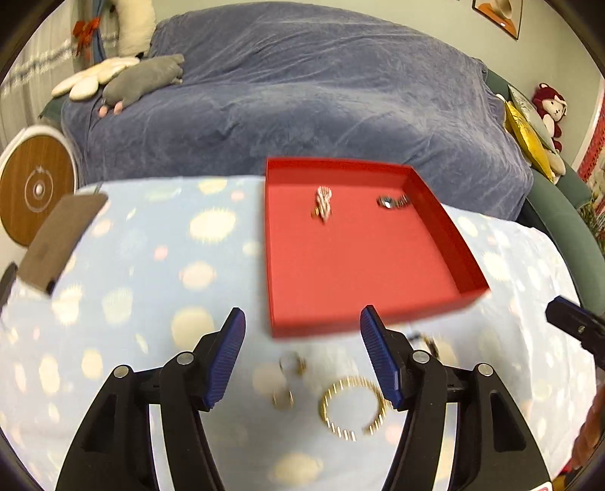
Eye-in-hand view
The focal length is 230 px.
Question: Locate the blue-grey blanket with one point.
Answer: (x=302, y=106)

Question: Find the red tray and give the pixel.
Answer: (x=446, y=256)

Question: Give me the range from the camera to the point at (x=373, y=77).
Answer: about 81.5 cm

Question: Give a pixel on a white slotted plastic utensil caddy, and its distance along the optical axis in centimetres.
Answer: not in frame

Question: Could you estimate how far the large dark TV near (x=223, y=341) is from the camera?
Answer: large dark TV not visible

